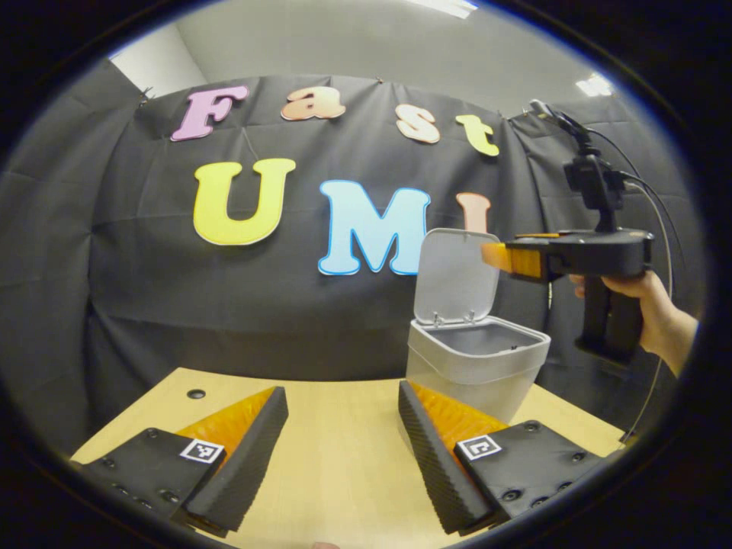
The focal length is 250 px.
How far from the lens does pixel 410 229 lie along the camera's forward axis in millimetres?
837

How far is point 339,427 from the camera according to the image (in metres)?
0.499

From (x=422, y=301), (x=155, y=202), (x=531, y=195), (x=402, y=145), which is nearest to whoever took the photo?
(x=422, y=301)

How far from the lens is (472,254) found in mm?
519

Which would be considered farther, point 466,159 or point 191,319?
point 466,159

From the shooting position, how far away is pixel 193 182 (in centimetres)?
66.9

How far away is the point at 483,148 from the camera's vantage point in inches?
38.85

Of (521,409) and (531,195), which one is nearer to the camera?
(521,409)

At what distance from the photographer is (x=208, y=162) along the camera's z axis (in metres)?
0.692

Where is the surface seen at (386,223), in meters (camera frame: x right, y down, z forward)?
(0.074, -0.199, 0.816)

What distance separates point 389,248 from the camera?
819 mm

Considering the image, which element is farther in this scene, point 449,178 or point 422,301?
point 449,178

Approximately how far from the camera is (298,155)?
778 mm

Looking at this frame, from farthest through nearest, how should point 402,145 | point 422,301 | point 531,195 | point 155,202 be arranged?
point 531,195 > point 402,145 > point 155,202 > point 422,301

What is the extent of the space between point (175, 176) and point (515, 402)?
49.91 inches

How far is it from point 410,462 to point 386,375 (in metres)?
0.448

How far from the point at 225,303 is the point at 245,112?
900mm

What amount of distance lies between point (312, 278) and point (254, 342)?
31.4 cm

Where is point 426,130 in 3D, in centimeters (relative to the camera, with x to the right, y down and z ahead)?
(29.5, -73.8, 91.0)

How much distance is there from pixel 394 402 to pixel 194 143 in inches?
51.28

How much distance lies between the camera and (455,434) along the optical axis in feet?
0.270

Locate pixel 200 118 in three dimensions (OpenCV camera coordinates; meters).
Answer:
(-0.685, -0.799, 0.671)

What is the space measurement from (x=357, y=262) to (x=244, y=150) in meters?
0.649
